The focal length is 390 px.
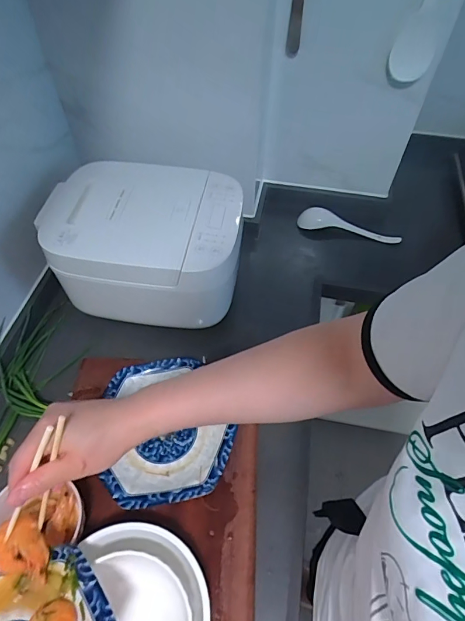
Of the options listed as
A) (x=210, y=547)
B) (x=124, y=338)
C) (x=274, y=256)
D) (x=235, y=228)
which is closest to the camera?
(x=210, y=547)

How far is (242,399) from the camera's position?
1.267 ft

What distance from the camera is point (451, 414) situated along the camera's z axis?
0.709ft

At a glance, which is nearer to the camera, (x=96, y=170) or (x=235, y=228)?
(x=235, y=228)

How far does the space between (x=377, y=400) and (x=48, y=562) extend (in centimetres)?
38.2

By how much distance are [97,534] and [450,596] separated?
1.322 ft

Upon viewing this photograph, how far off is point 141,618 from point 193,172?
2.075ft

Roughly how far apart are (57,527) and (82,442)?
208mm

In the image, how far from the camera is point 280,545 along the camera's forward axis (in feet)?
1.755

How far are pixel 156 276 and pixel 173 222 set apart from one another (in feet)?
0.332

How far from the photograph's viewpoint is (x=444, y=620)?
19.4 centimetres

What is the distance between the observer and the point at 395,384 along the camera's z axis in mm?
327

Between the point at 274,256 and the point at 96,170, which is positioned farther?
the point at 274,256

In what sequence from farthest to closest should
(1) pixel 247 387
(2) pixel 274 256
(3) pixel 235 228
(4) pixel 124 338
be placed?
(2) pixel 274 256
(4) pixel 124 338
(3) pixel 235 228
(1) pixel 247 387

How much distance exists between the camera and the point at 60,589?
40.6cm

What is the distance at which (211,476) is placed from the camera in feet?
1.747

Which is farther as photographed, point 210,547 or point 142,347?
point 142,347

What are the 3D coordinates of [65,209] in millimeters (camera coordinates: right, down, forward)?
(-269, -163, 636)

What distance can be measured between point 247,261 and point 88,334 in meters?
0.366

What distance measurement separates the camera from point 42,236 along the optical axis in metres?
0.591

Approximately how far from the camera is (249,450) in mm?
580

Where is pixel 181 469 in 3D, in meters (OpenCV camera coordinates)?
(-0.072, 0.224, 0.553)

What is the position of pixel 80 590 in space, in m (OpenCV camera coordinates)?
(-0.154, 0.284, 0.400)
